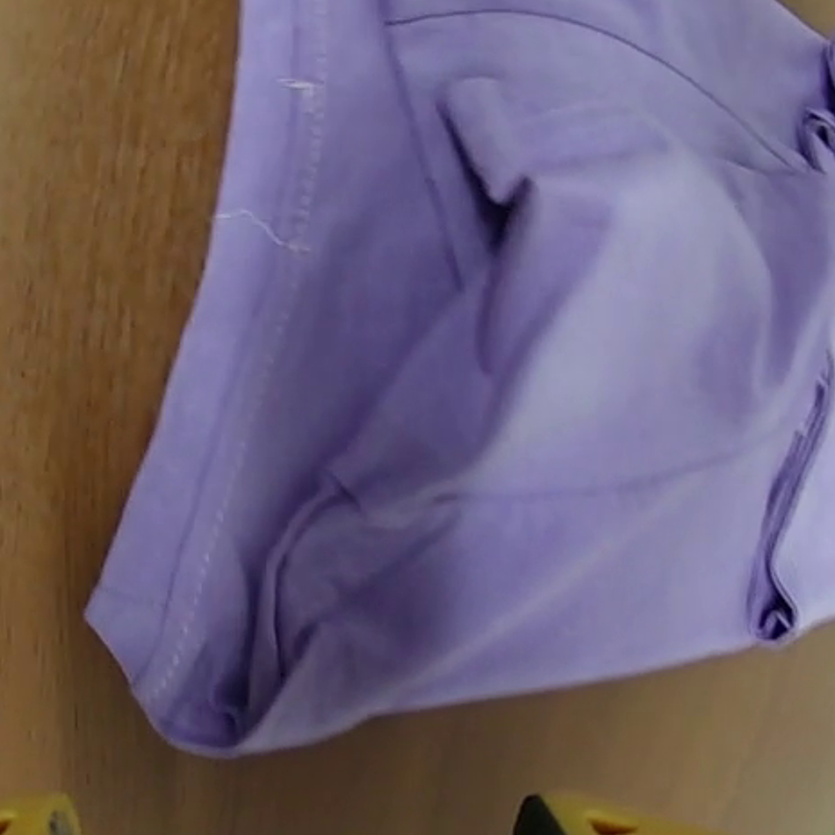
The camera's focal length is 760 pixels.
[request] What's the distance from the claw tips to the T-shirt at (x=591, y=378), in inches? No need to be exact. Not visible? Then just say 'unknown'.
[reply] 5
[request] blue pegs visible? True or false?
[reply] false
